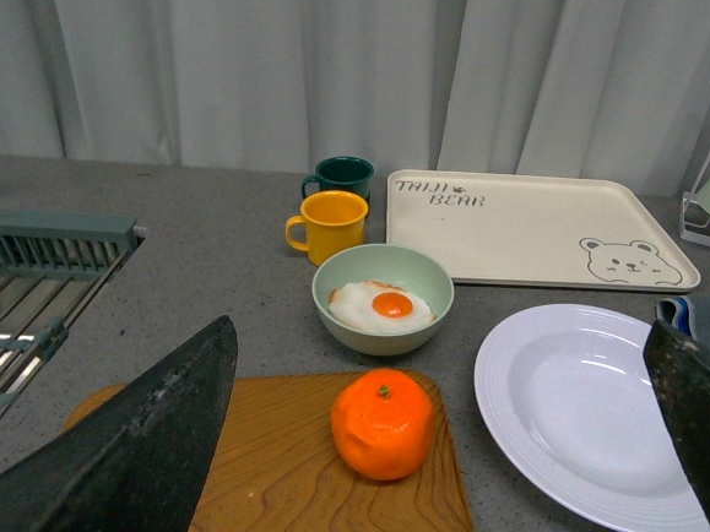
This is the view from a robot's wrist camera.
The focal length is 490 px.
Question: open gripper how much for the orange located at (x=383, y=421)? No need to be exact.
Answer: 7 cm

